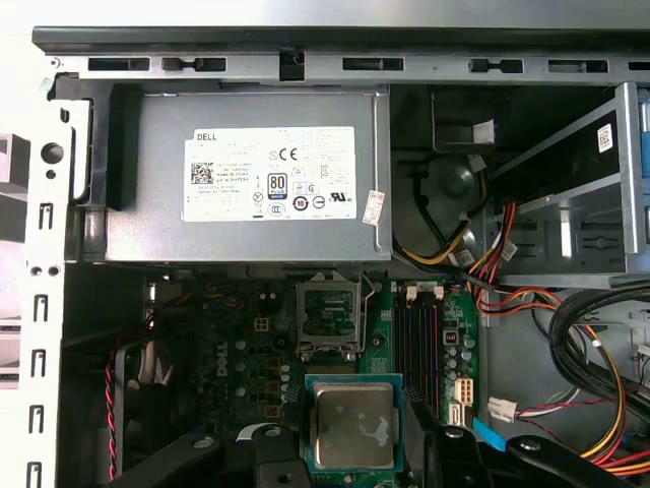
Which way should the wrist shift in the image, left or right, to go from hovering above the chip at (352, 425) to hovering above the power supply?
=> Left.
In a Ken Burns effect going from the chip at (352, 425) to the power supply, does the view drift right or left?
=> Left.
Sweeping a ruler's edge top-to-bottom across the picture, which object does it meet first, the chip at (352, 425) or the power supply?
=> The power supply.
